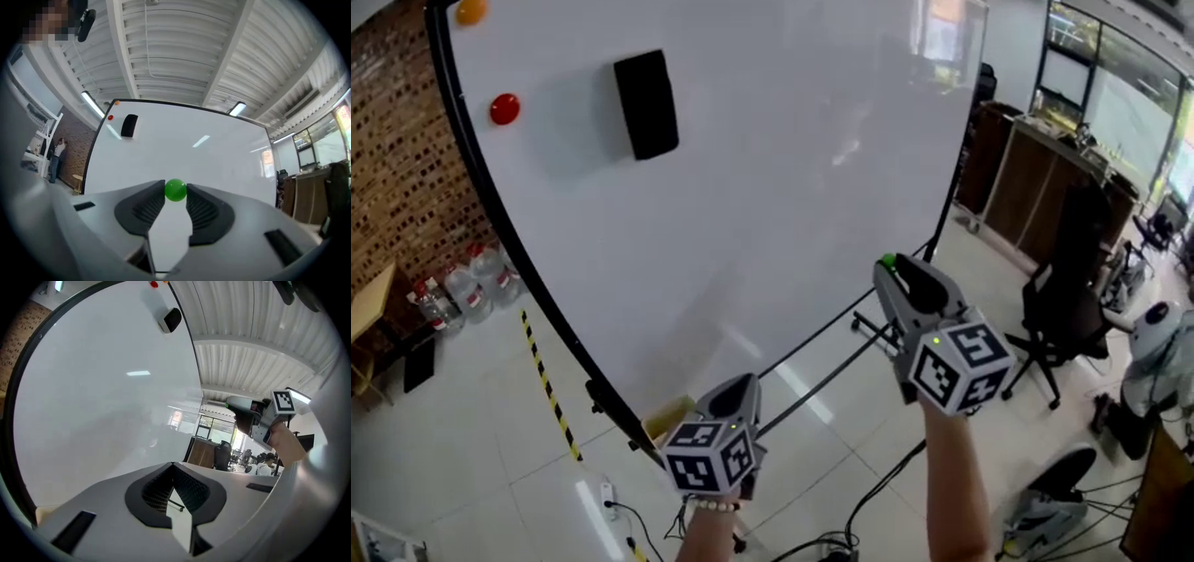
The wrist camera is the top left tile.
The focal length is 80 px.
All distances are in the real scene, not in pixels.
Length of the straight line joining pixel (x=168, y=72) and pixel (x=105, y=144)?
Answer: 157.0 centimeters
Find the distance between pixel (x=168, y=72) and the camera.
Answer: 126.6 centimeters
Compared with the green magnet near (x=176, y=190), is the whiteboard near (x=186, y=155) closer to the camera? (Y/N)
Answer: N
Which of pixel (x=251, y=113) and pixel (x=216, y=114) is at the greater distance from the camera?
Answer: pixel (x=251, y=113)
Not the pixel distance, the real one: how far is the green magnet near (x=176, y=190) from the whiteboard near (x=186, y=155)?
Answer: 24.0 centimeters
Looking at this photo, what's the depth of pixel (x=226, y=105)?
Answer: 182.9 centimeters
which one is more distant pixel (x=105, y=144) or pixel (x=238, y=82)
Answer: pixel (x=238, y=82)
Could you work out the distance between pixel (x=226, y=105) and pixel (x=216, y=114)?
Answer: 188.2 centimeters
